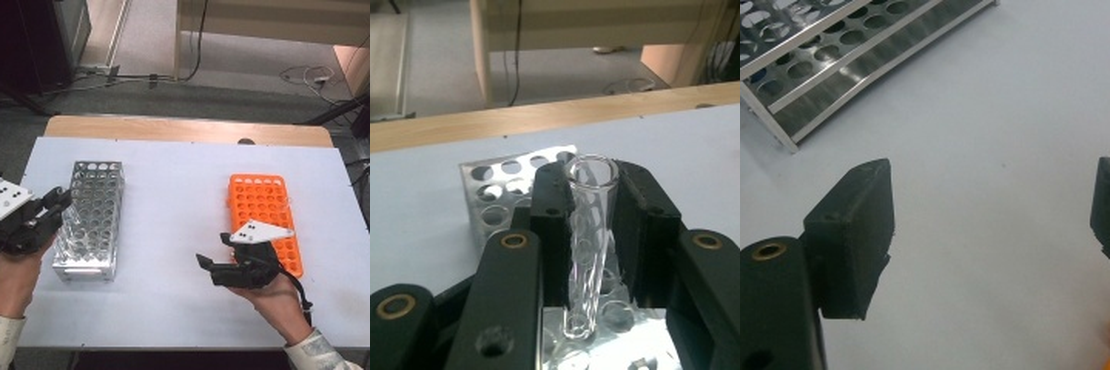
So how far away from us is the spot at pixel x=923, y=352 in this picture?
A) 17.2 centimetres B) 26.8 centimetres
A
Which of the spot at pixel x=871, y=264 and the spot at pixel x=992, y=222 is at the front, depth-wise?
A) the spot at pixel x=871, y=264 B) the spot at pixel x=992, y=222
A
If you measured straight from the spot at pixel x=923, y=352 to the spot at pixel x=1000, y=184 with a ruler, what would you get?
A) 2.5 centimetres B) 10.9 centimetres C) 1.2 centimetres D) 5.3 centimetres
B
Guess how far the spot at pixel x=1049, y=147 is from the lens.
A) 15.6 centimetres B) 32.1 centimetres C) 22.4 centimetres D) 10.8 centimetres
C
